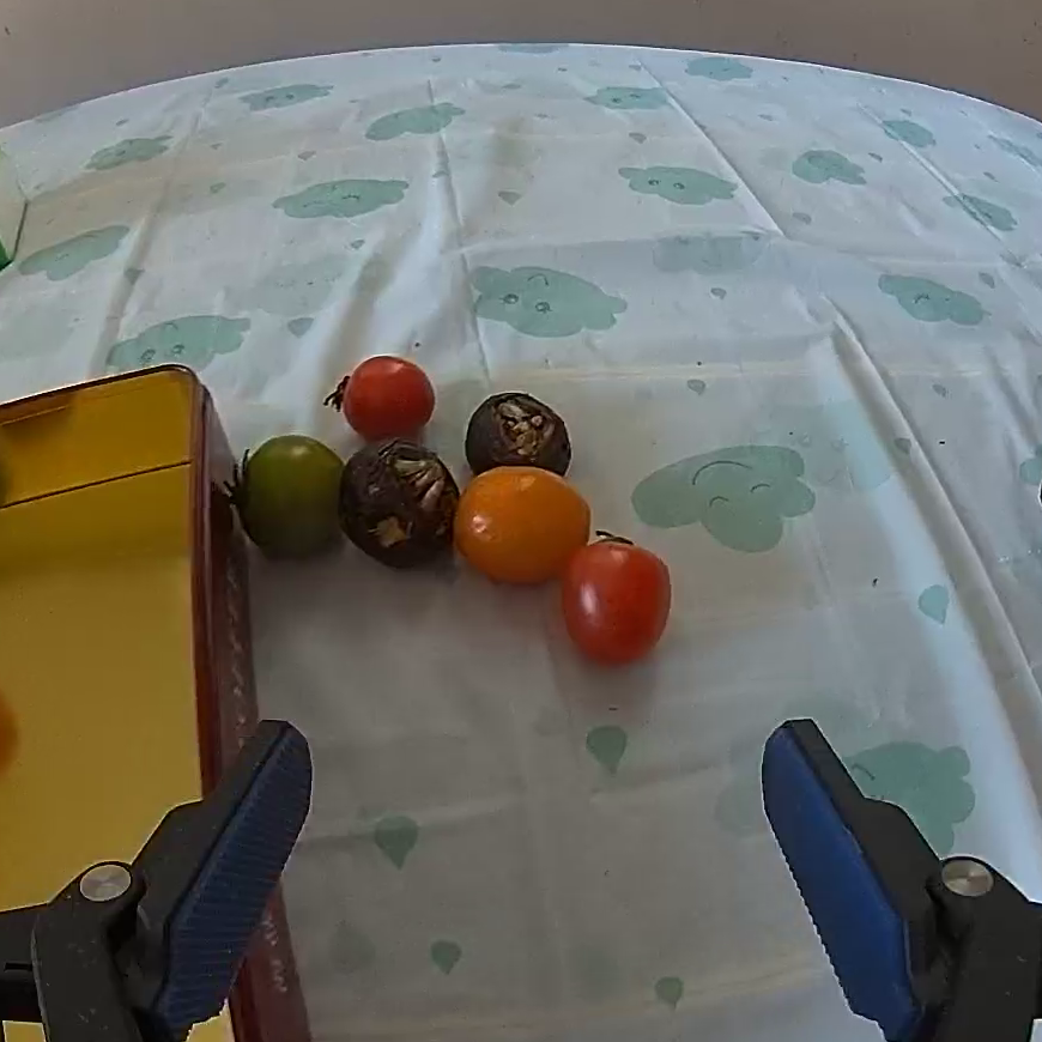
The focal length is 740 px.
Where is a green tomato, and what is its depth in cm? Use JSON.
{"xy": [289, 486], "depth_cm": 20.9}
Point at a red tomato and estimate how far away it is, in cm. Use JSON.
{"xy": [615, 594], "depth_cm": 19.7}
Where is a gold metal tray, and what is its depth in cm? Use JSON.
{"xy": [76, 529], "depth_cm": 22.8}
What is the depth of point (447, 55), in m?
0.488
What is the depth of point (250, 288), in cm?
30.8
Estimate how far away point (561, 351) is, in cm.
29.0
